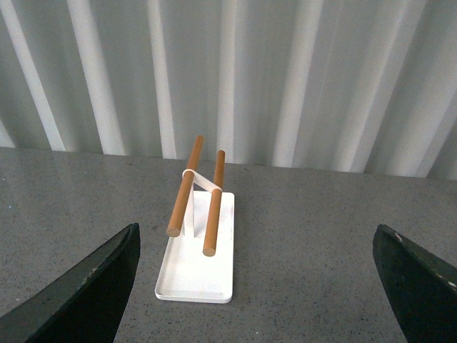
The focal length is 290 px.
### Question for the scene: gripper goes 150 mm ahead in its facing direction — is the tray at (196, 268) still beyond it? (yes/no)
Yes.

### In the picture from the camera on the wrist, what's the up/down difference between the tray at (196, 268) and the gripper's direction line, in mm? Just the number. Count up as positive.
-268

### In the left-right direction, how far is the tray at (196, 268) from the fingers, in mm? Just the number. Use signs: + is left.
56

